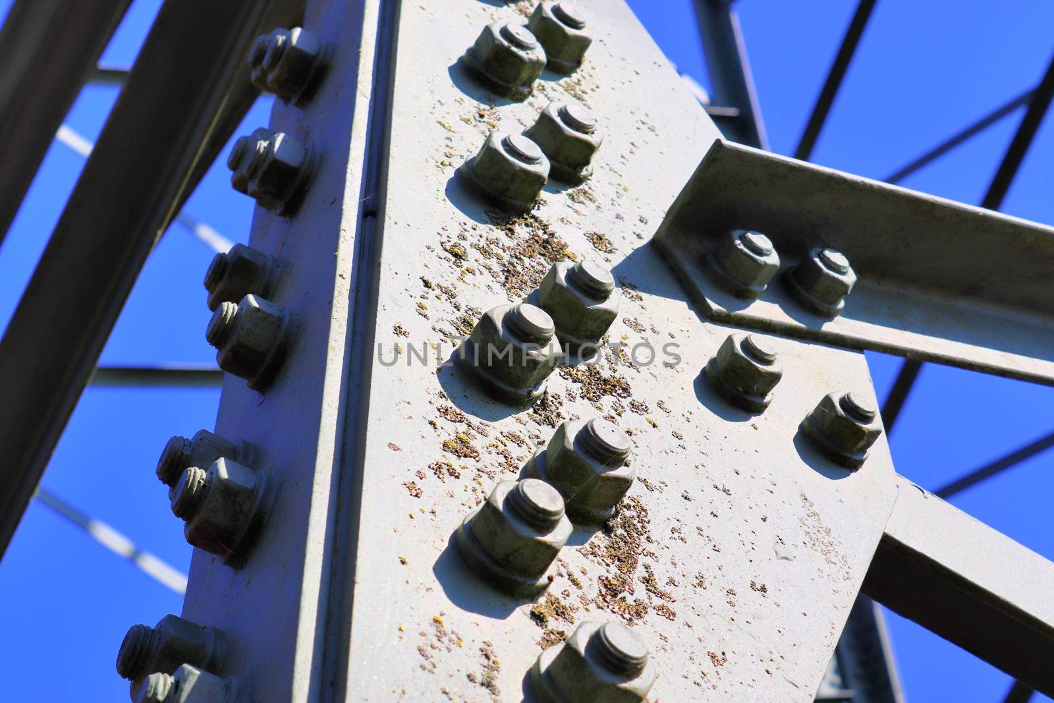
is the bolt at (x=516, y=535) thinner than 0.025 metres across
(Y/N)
N.
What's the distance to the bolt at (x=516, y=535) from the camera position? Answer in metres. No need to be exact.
0.61
